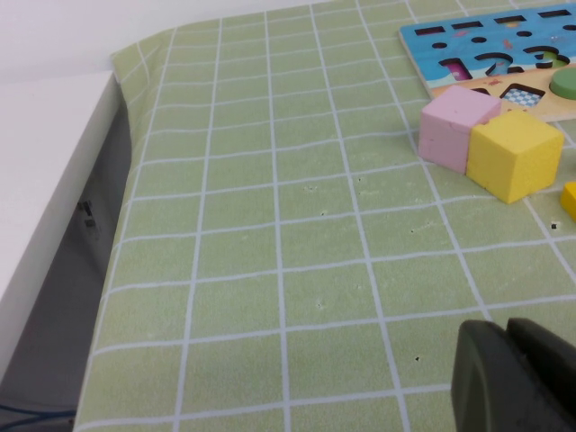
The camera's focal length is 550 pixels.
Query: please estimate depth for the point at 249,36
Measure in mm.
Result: 565 mm
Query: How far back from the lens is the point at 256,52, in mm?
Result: 534 mm
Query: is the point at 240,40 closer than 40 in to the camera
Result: yes
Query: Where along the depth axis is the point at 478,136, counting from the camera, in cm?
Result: 32 cm
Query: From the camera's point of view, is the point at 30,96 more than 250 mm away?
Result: yes
